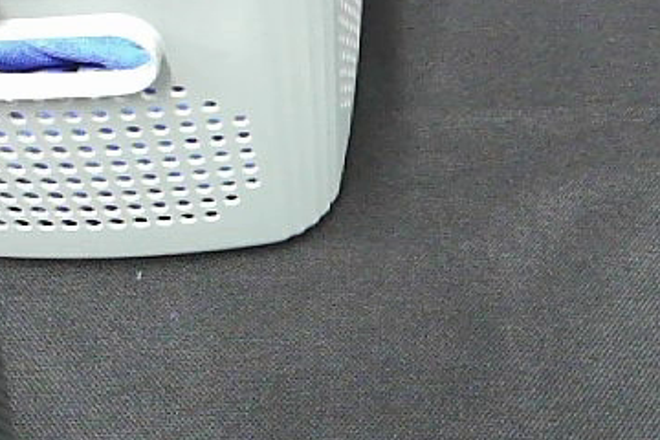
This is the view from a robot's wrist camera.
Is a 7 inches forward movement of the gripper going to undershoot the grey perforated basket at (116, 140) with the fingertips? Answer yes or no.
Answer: yes
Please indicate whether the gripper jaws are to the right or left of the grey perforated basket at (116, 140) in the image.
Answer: right
